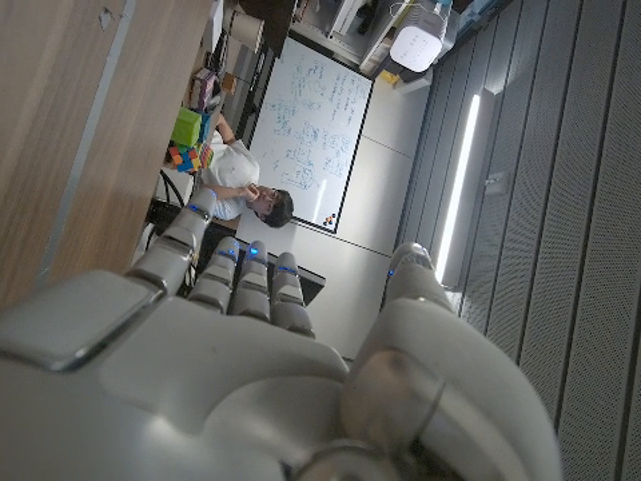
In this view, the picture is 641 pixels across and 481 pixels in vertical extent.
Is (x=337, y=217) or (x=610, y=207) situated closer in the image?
(x=610, y=207)

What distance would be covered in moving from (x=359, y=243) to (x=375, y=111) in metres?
1.022

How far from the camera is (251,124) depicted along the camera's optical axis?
2.007m

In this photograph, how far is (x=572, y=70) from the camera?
156.6cm

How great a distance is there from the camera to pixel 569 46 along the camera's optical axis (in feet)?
5.300

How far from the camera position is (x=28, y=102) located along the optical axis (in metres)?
0.200

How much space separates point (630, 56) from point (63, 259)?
203.7 cm

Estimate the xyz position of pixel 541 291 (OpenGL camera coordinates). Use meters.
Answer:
(1.025, -0.223, -1.407)

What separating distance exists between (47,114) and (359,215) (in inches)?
92.18

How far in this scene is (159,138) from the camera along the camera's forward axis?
48.0cm

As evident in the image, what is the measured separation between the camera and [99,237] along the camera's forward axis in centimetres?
36.4

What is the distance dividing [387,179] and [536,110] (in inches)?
42.48

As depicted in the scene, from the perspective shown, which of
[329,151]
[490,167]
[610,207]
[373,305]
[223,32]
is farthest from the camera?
[373,305]

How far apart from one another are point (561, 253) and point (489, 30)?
5.703 feet

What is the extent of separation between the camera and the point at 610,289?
116.9cm

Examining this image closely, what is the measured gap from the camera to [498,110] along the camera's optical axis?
1.958 m

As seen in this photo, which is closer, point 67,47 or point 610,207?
point 67,47

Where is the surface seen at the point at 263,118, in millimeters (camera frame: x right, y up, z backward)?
(-389, 766, -2021)

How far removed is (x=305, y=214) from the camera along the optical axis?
7.037ft

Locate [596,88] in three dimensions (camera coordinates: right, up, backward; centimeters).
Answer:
(127.2, 64.5, -142.9)

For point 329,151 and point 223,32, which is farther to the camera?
point 329,151

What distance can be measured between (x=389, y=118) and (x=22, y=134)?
2.626m

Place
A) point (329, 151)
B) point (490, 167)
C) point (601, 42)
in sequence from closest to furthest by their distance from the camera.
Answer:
point (601, 42), point (490, 167), point (329, 151)
